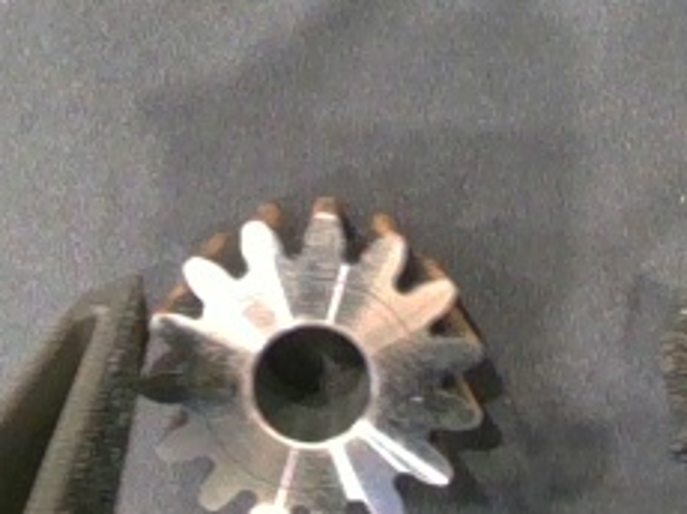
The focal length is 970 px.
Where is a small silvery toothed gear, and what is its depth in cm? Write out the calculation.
Location: (321, 354)
Opposite edges: (209, 460), (442, 269)
Apparent size = sqrt((442 - 209)^2 + (460 - 269)^2) = 301 px
True size ≈ 3.8 cm
Distance from the camera = focal length * true size / apparent size = 970 * 3.8 / 301 = 12.2 cm
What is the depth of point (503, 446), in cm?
14.8
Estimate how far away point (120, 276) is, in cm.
14.1
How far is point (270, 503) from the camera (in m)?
0.12
